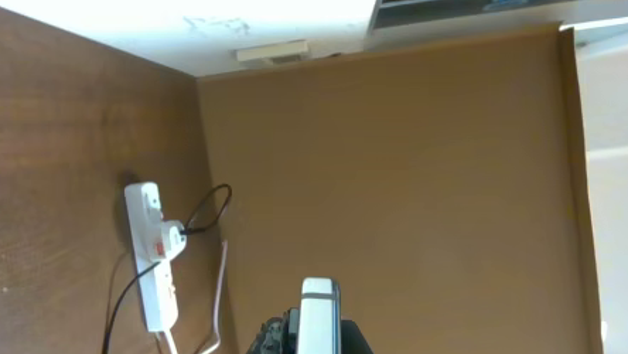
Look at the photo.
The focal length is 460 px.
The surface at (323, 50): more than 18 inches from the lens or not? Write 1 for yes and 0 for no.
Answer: 1
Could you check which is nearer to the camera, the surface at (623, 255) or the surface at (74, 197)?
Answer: the surface at (74, 197)
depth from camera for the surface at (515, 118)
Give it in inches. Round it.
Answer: 37 inches
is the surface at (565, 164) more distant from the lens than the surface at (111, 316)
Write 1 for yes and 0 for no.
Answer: 1
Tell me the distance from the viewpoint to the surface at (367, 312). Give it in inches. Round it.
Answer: 40 inches
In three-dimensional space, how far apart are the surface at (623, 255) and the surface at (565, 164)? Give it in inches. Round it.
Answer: 82 inches
